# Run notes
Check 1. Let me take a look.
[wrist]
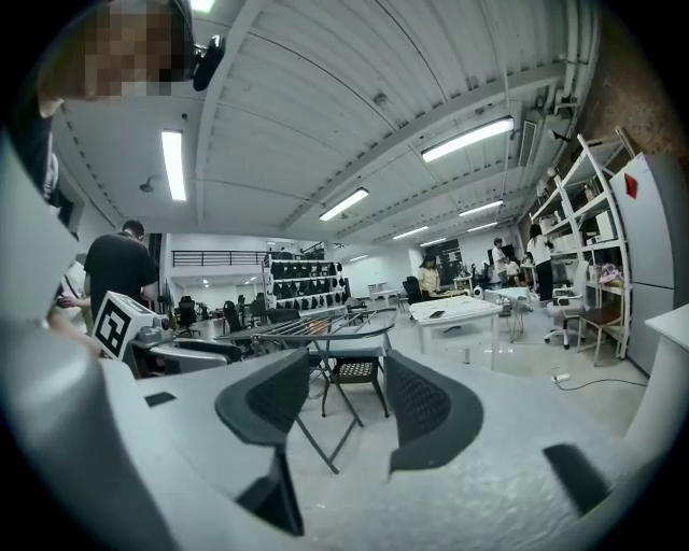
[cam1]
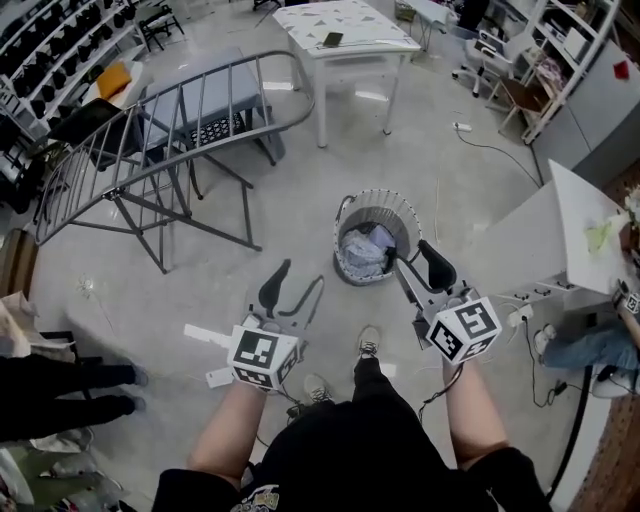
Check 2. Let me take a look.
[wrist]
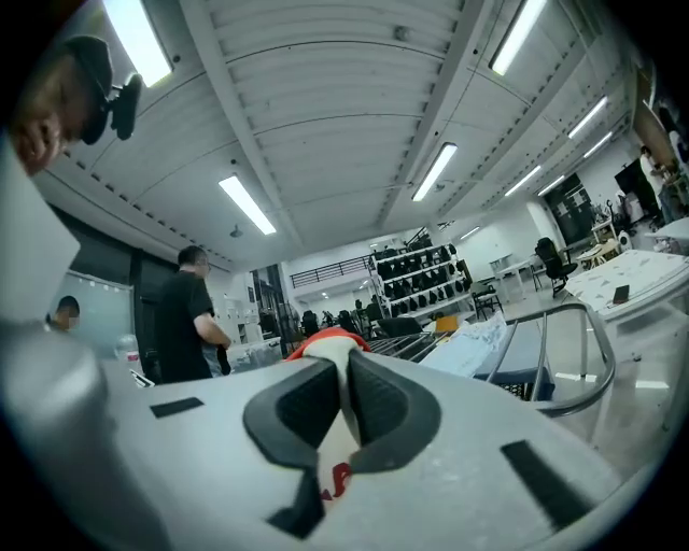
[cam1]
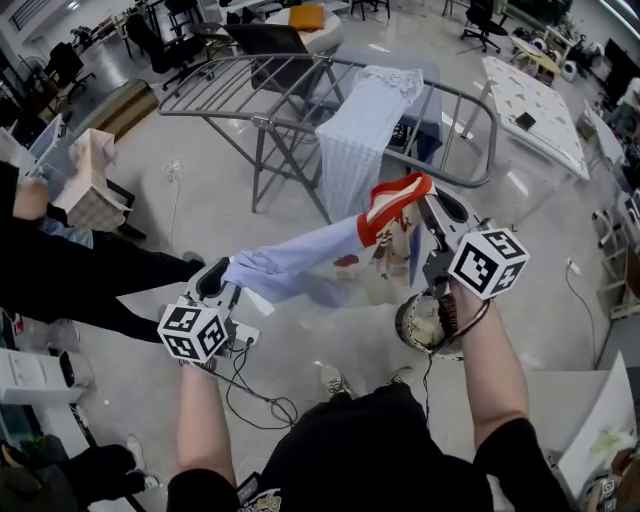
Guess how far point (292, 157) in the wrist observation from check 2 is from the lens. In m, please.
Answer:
1.63 m
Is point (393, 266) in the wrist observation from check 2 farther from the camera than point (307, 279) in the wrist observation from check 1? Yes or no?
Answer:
no
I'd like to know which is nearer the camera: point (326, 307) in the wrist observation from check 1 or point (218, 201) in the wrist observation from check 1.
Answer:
point (218, 201) in the wrist observation from check 1
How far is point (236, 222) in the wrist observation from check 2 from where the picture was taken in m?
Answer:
2.33 m
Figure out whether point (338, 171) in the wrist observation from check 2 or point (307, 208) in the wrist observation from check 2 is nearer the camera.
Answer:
point (338, 171) in the wrist observation from check 2
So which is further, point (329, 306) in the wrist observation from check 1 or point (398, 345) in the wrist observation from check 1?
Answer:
point (329, 306) in the wrist observation from check 1
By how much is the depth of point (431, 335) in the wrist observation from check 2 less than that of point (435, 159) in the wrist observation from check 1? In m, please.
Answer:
1.48 m
